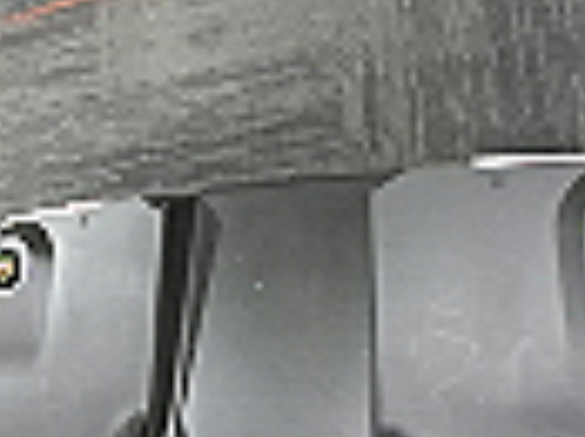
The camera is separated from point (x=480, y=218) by 16.3 inches.
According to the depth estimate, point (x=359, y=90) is 29.4 inches from the camera.
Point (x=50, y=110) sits 36.8 inches from the camera.
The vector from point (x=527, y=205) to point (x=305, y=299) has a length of 7.3 inches.
